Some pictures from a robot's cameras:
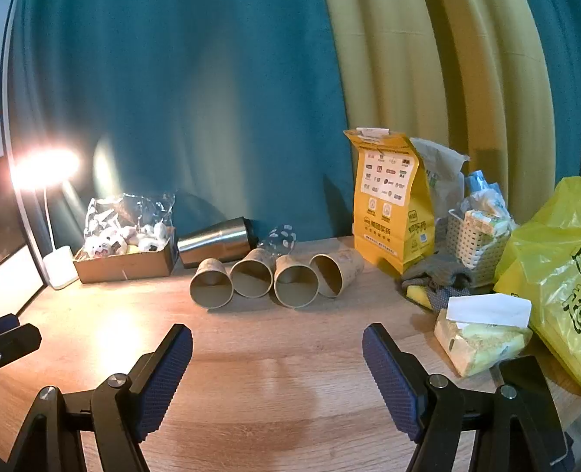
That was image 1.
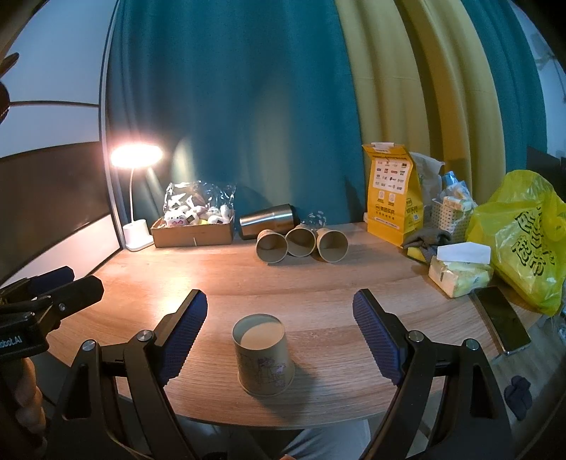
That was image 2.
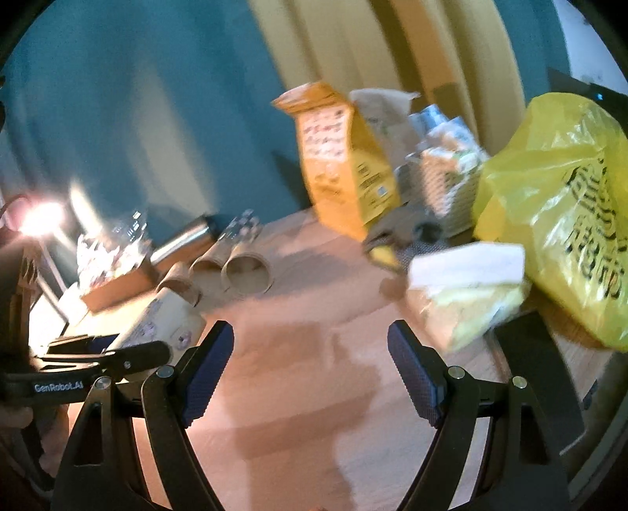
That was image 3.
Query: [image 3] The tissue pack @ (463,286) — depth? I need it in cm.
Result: 20.2 cm
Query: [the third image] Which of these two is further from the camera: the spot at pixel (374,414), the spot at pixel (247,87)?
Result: the spot at pixel (247,87)
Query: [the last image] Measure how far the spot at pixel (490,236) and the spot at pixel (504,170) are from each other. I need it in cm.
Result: 8.6 cm
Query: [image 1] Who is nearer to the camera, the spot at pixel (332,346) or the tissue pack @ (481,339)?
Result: the tissue pack @ (481,339)
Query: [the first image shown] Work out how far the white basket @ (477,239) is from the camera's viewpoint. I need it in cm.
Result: 36.1 cm
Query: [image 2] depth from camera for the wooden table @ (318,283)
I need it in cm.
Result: 41.7 cm
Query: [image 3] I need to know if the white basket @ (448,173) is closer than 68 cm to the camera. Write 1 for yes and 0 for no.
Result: 1
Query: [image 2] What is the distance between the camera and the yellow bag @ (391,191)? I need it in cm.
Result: 50.4 cm
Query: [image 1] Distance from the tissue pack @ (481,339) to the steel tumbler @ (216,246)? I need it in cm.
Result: 49.7 cm
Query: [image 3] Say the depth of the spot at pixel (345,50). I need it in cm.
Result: 36.7 cm
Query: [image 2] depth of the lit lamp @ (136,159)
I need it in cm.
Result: 52.5 cm
